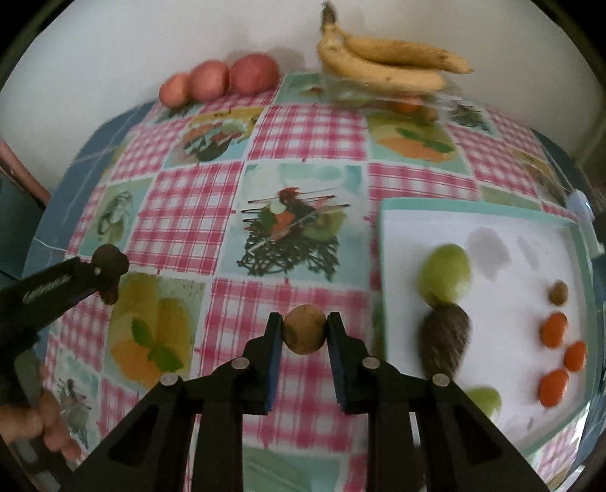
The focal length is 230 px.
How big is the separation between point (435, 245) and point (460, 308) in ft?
0.21

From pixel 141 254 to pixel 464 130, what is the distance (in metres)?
0.44

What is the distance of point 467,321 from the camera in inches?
4.69

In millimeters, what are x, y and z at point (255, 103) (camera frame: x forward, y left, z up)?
(281, 69, 232)

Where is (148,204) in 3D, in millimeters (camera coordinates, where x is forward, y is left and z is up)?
(224, 179, 65)

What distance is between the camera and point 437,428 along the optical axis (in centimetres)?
4.7

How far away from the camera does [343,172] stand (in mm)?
206

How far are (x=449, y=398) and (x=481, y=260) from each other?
0.16 m

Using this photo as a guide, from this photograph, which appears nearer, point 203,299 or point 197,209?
point 203,299

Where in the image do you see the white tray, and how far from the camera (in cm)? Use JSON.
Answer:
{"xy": [493, 223], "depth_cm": 16.8}

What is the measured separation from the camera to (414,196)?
7.50 inches

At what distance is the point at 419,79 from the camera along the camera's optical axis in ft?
0.61

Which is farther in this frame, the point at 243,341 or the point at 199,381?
the point at 243,341

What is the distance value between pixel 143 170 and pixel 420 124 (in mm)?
374

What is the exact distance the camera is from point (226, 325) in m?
0.17

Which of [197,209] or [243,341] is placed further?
[197,209]

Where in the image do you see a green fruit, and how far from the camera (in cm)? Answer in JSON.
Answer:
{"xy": [445, 276], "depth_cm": 13.0}

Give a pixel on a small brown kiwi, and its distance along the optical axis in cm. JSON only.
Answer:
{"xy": [304, 329], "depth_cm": 11.2}

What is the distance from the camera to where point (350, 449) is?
0.12 metres

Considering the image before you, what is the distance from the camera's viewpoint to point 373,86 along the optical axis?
0.20m
